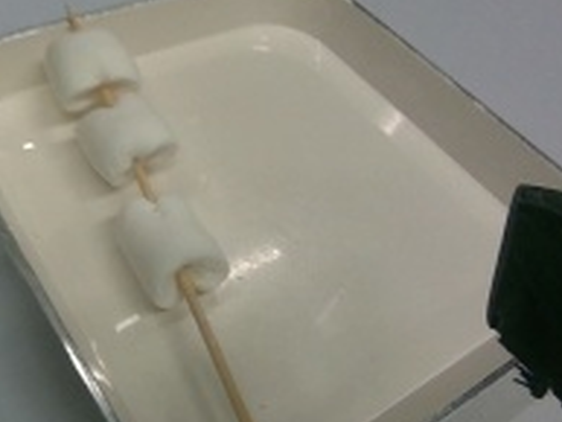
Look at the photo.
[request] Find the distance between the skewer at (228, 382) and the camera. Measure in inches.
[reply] Approximately 5.8 in.
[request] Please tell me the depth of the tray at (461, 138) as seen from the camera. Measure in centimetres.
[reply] I'd estimate 21.7 cm.
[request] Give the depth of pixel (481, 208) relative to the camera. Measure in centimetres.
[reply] It's roughly 21.0 cm from the lens.
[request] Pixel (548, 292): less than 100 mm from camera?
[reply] yep
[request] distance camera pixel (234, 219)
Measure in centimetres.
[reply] Pixel (234, 219) sits about 18.2 cm away.
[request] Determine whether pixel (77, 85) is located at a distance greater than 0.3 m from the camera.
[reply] nope
